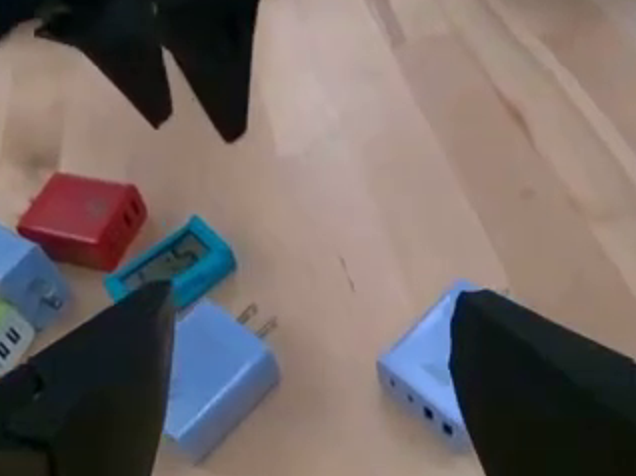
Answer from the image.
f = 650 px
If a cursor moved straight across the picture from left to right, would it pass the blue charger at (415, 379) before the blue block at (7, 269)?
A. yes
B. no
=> B
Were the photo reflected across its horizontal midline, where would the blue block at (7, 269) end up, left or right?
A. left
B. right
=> A
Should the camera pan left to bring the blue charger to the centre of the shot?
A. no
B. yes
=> A
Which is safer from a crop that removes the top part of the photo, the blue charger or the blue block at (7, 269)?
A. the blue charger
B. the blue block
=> A
